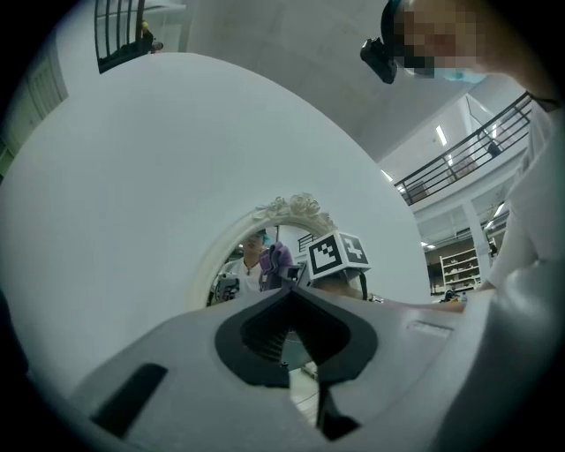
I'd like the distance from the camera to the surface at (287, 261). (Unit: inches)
Maybe 12.6 in.

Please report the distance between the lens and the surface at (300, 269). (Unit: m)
I'd say 0.243 m.

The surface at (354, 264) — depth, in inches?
The camera is 6.9 in from the surface at (354, 264).

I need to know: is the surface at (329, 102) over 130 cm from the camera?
Yes.

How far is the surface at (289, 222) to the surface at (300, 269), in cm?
Just about 18.4 cm.

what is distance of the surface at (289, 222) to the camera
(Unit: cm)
Its depth is about 40.1 cm.

